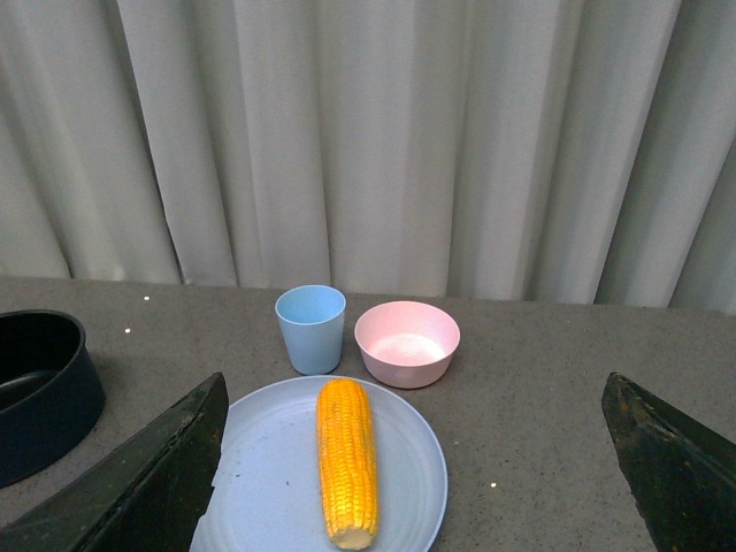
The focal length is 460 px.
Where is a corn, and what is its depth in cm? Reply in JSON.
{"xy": [346, 445], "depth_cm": 38.2}
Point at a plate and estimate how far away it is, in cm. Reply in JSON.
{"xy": [265, 508], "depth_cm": 38.2}
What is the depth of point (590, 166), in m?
0.583
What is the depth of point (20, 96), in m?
0.578
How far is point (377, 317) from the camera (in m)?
0.570
